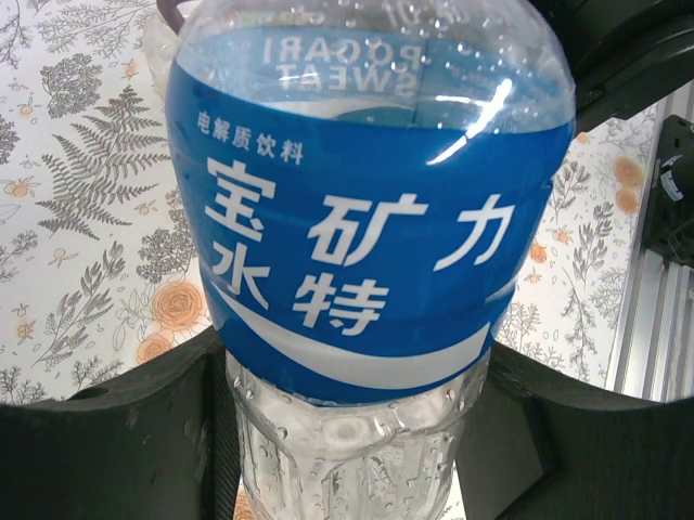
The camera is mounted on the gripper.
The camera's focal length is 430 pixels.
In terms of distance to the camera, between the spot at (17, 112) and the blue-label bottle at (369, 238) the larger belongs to the spot at (17, 112).
